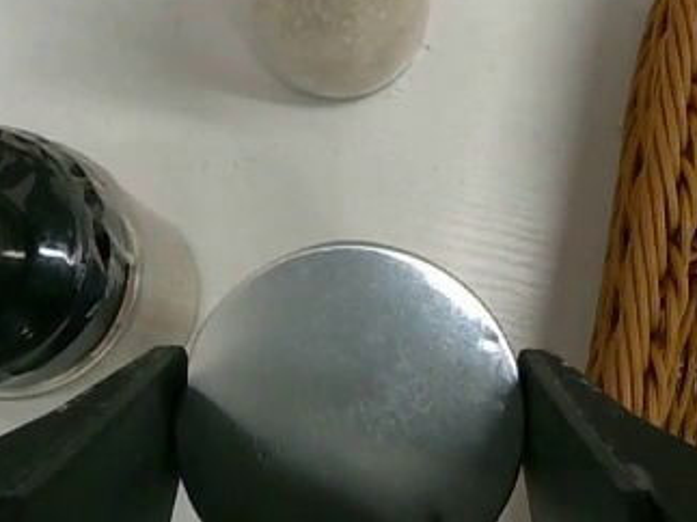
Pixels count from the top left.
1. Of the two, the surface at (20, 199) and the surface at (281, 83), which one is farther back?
The surface at (281, 83).
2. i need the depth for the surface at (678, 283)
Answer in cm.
22.6 cm.
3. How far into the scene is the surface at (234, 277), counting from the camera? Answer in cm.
28.9 cm.
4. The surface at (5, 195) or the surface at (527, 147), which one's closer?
The surface at (5, 195).
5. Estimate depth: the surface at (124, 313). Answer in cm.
20.1 cm.
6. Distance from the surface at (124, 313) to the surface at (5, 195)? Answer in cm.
4.1 cm.
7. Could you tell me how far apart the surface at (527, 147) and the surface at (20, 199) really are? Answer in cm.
17.8 cm.
